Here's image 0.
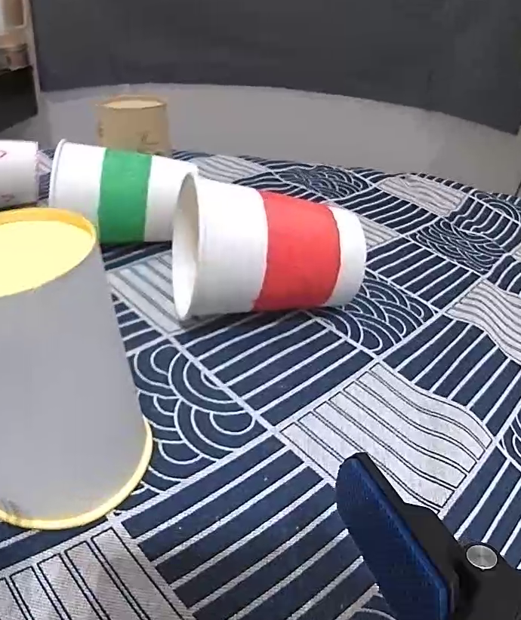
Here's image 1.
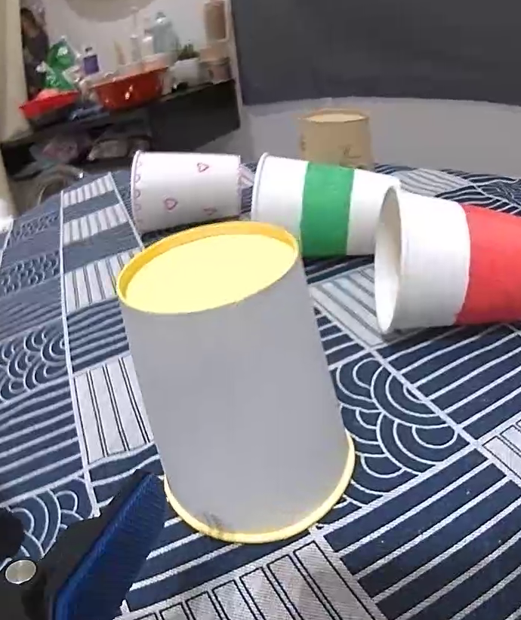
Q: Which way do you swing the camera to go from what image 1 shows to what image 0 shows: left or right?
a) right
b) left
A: a
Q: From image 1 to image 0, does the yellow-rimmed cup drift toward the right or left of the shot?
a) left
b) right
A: a
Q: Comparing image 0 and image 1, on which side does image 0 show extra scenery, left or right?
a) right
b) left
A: a
